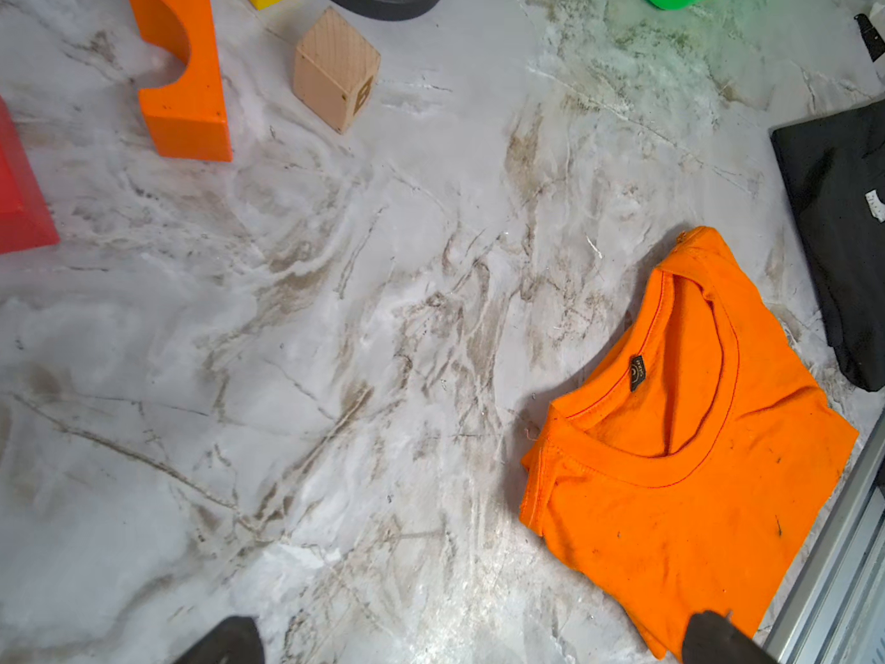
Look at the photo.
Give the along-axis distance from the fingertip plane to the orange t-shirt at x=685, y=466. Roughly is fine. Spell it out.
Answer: Eighteen centimetres
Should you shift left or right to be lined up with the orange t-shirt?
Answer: Right
